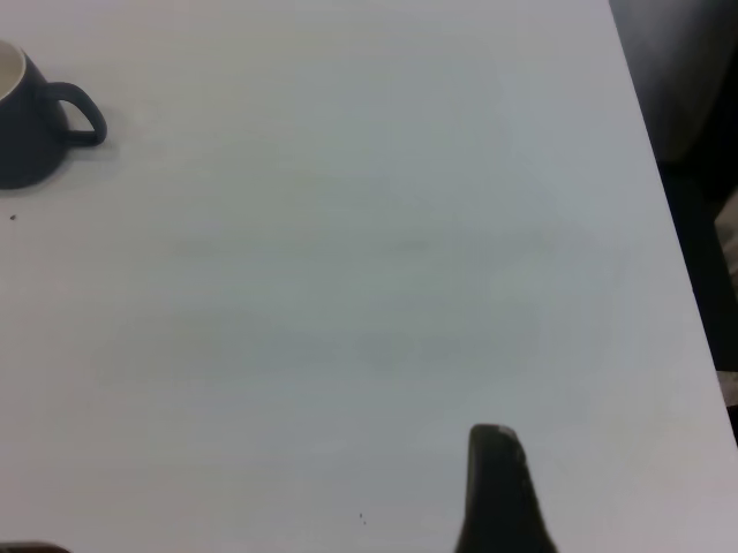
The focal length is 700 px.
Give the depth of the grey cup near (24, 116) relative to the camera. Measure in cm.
50.6

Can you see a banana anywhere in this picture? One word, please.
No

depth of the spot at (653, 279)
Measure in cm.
53.4

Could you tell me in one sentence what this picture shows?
A mostly bare, pale tabletop is seen from above, with part of a dark mug at the upper left, a blurry dark finger-like shape at the bottom, and a dark area beyond the table's right edge.

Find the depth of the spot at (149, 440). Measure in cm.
46.9

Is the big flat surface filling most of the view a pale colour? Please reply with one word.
Yes

